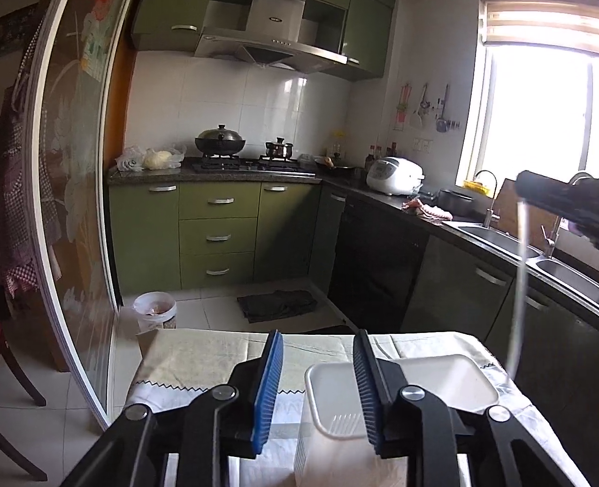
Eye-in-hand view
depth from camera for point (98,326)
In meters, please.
1.006
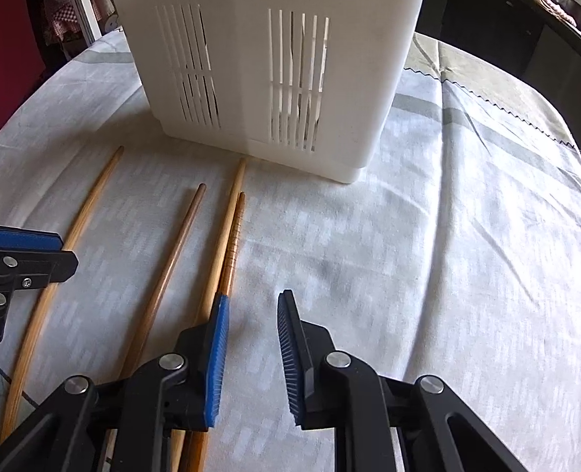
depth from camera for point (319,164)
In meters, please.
0.166
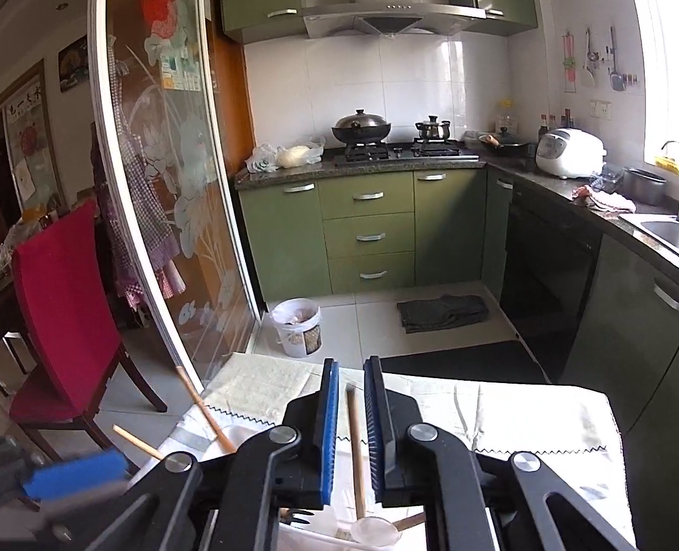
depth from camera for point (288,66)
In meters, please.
1.768
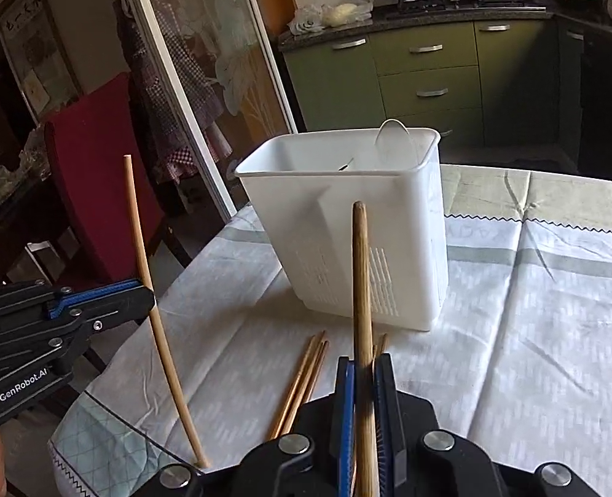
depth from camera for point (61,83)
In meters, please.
2.453
